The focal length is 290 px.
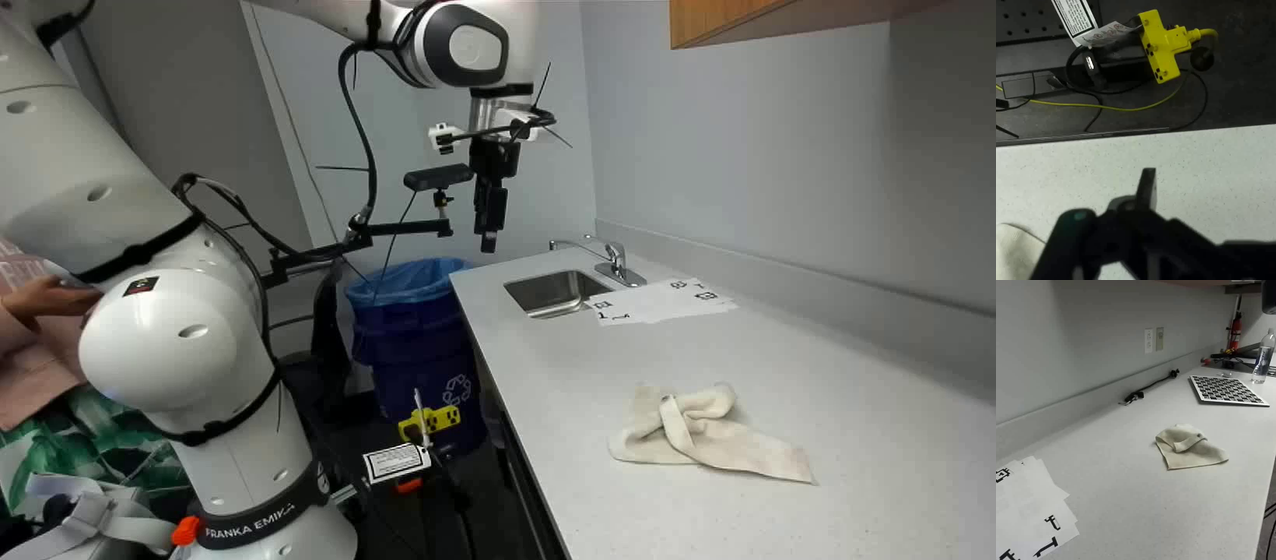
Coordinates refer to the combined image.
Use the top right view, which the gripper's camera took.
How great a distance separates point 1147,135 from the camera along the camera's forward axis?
16.68 inches

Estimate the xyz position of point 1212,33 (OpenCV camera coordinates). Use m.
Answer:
(0.136, -0.190, 0.495)

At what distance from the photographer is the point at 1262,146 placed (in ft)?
1.40

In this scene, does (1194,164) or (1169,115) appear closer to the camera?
(1194,164)

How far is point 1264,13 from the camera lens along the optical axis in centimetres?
129.2

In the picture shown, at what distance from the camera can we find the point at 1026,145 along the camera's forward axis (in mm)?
426

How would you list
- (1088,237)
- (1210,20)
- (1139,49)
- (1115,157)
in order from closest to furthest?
1. (1088,237)
2. (1115,157)
3. (1139,49)
4. (1210,20)

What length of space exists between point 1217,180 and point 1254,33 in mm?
1128

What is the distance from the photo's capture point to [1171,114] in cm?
131.6

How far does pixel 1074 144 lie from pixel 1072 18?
179mm

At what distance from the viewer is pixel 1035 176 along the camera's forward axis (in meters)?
0.43

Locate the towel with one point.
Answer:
(1014, 252)

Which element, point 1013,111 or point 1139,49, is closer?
point 1139,49

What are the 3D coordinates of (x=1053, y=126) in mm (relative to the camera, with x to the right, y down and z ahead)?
(-358, -57, 1324)

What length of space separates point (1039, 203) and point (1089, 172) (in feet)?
0.27

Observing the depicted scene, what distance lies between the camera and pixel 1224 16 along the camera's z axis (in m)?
1.30

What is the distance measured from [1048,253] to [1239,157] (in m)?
0.38

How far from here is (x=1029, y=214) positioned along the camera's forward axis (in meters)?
0.43
